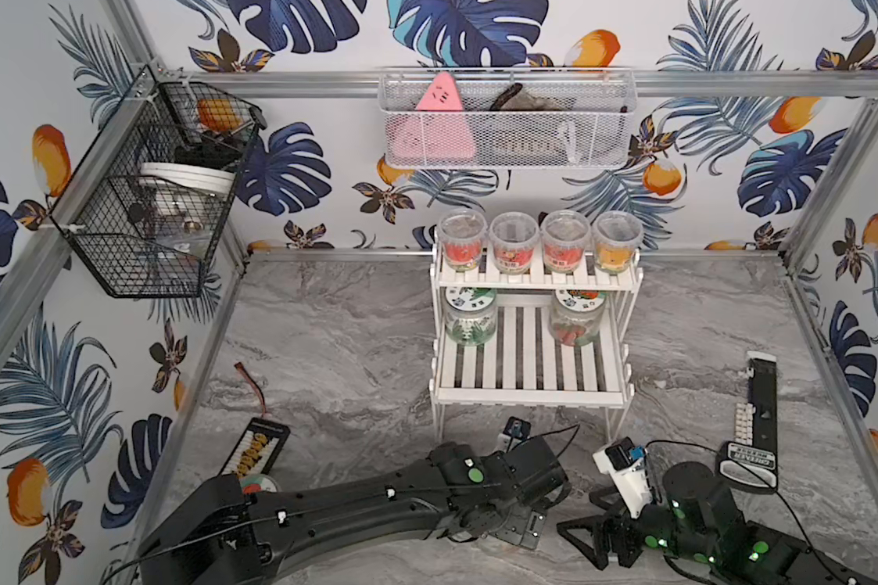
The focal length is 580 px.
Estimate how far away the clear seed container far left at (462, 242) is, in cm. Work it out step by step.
Opposite edges: (462, 211), (462, 273)
True size ~ 8.6 cm
Size in the image = 273 - 211 = 62 px
Distance from the camera = focal length * true size / size in the image = 580 * 8.6 / 62 = 80.5 cm
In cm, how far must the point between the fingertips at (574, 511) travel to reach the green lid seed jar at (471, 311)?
32.0
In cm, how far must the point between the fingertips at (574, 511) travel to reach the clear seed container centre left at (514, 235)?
39.0
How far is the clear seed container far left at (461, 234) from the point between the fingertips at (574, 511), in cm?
41.3
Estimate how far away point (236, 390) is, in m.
1.032
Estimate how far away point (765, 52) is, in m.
0.942
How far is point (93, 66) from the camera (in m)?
0.827
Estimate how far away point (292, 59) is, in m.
0.942
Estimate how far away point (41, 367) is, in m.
0.725
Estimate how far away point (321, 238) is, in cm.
125.8
